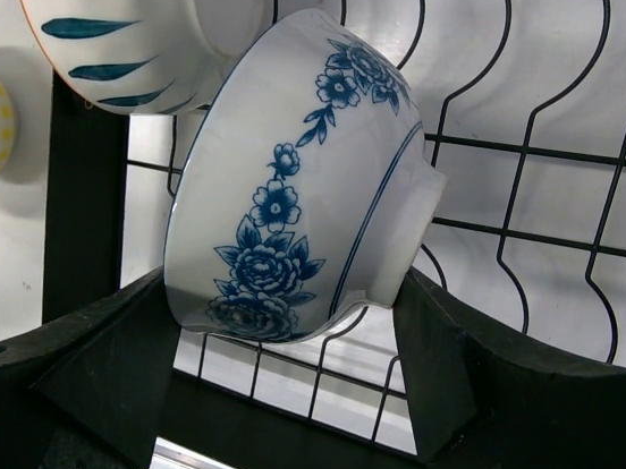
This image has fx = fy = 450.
1. Now determine: the spot at pixel <271, 446> or the spot at pixel <228, 272>, which is farther from the camera?
The spot at pixel <271, 446>
2. what is distance of the spot at pixel <390, 83> to the camera
In cm, please. A rough figure will do.
13 centimetres
3. What distance is the spot at pixel <509, 168> from the camera at in cm? A rough figure will do.
20 centimetres
4. Find the distance between the spot at pixel <281, 185> and the camera. In cm, please. A rough figure will do.
11 centimetres
5. Find the distance between the spot at pixel <267, 85> and the spot at pixel <228, 272>. In cm, please. A rough figure will do.
5 centimetres
6. Which object, the spot at pixel <430, 85> or the spot at pixel <267, 85>, has more distance to the camera?
The spot at pixel <430, 85>
7. How far are the spot at pixel <509, 168> and the spot at pixel <430, 85> from each other in cm? A rough figure will do.
5 centimetres
